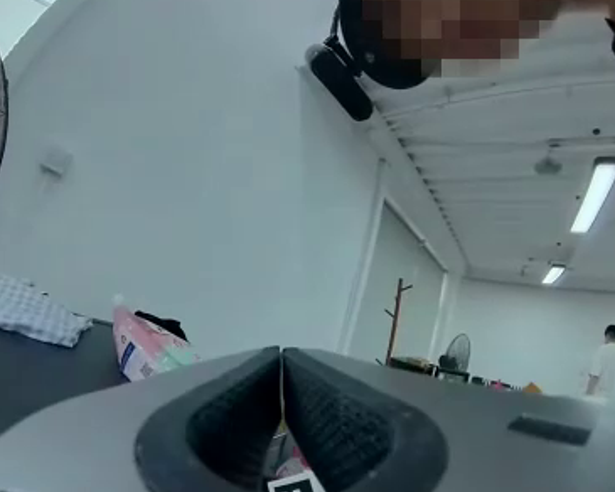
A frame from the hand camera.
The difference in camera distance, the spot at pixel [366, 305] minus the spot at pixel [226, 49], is 1.69 m.
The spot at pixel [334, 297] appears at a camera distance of 2.10 m.
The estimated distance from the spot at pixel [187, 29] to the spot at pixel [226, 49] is 0.25 m.
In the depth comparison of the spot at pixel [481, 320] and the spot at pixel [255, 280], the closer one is the spot at pixel [255, 280].
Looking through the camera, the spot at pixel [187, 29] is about 0.94 m away.
